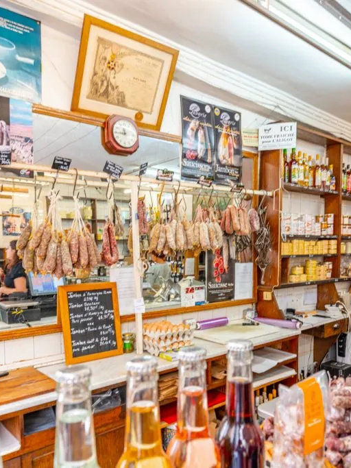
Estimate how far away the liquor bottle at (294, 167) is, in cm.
380.2
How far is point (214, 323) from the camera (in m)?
3.24
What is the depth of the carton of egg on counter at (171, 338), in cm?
253.9
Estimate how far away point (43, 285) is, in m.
2.41
